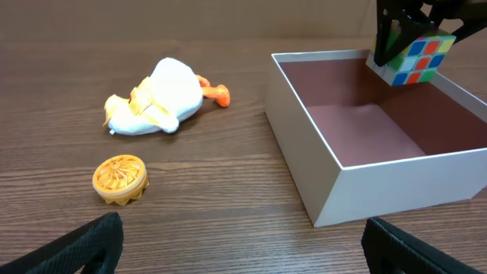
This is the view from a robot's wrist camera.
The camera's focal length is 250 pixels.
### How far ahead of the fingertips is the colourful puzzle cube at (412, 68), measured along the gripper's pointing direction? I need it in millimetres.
224 mm

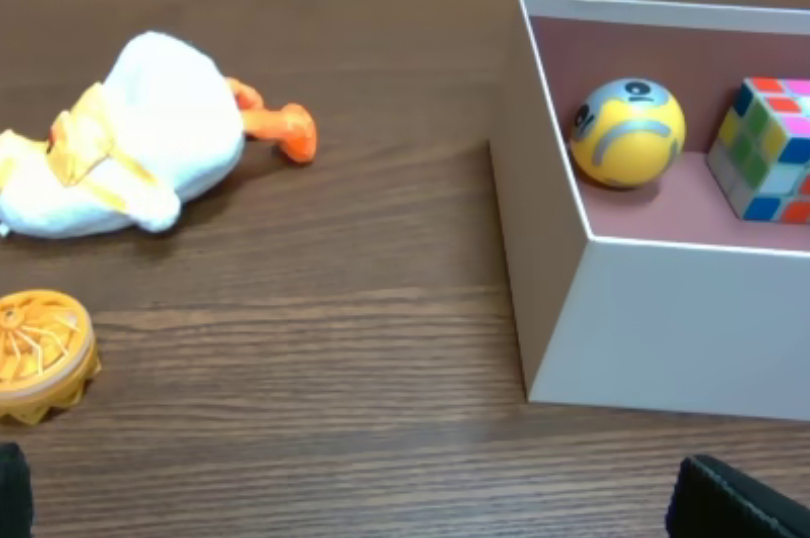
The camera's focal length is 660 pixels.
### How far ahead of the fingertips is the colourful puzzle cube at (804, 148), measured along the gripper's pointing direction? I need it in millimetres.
241 mm

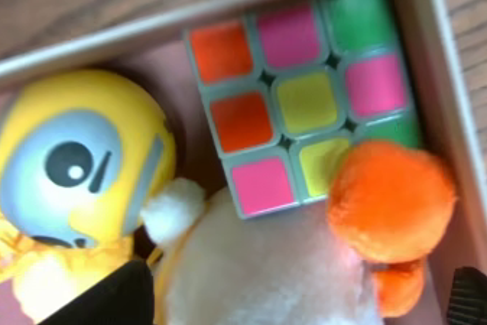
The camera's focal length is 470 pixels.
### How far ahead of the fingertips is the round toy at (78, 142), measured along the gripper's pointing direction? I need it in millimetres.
45 mm

